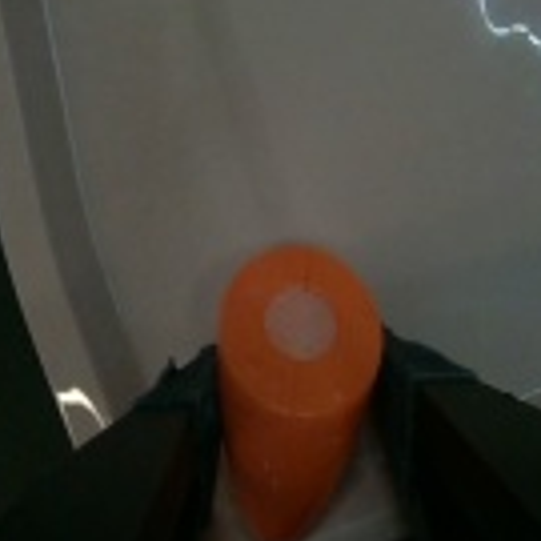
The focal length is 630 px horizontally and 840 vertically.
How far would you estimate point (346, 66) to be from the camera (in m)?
0.154

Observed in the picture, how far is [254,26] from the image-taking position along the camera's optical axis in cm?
15.7

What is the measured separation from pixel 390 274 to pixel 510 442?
0.062 meters

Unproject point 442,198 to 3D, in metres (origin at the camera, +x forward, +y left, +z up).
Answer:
(0.150, -0.041, 0.013)

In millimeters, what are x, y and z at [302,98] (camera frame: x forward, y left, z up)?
(155, -8, 32)

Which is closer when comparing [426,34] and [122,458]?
[122,458]

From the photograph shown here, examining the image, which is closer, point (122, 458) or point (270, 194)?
point (122, 458)

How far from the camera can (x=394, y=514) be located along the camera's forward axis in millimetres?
144

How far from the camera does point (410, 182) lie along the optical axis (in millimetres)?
151

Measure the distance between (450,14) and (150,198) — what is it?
0.081 m

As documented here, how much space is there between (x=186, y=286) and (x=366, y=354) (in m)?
0.054

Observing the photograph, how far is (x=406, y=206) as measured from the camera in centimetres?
15.1

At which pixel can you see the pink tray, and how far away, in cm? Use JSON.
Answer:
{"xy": [514, 170], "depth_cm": 14.7}

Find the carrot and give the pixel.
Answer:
[294, 382]

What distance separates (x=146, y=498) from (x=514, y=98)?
11.0cm

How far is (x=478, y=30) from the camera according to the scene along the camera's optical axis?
14.9 cm

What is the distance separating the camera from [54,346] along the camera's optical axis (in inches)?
5.98

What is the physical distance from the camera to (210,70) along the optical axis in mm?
159
